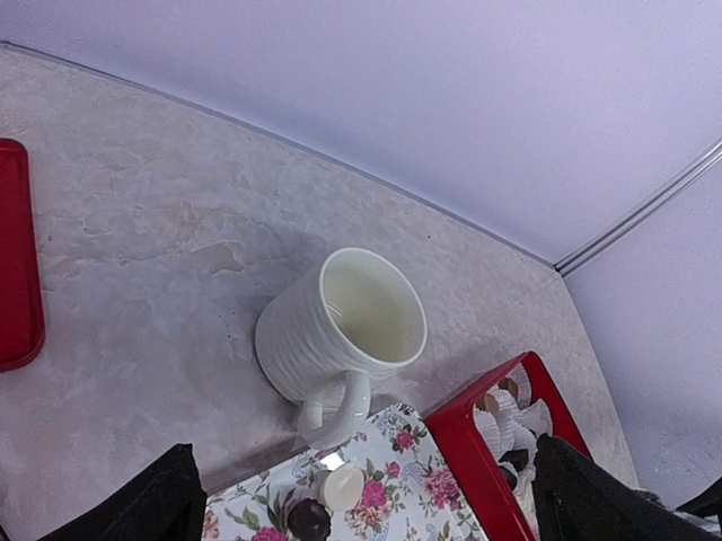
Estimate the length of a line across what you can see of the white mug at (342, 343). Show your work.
Actual size ~ 12.2 cm
Endpoints: (281, 393), (412, 287)
Size in the image = sqrt((412 - 281)**2 + (393 - 287)**2) = 169 px
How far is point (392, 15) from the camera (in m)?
0.371
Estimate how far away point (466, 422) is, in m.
0.300
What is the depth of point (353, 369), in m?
0.232
